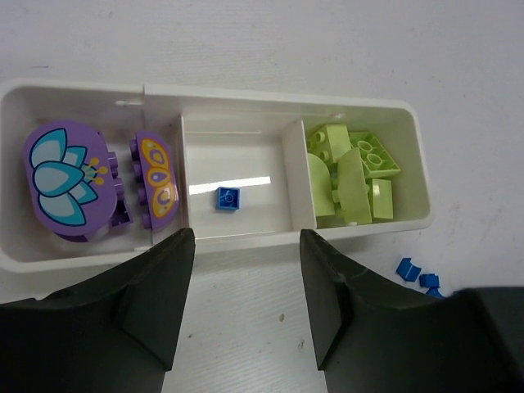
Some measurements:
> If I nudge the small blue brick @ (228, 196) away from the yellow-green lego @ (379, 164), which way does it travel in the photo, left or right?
left
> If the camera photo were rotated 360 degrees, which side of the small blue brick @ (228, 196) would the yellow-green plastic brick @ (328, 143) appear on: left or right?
right
